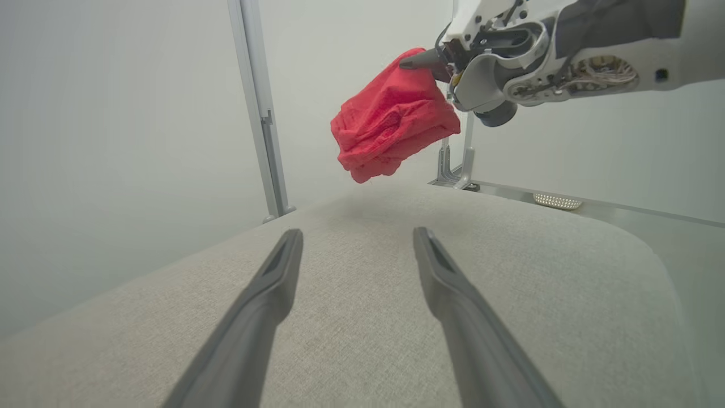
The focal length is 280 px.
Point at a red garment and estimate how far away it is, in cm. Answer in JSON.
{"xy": [391, 121], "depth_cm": 34.7}
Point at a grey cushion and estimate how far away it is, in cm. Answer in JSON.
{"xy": [538, 255], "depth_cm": 30.4}
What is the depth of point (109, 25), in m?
0.419
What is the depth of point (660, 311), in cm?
22.9
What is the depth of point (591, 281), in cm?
26.4
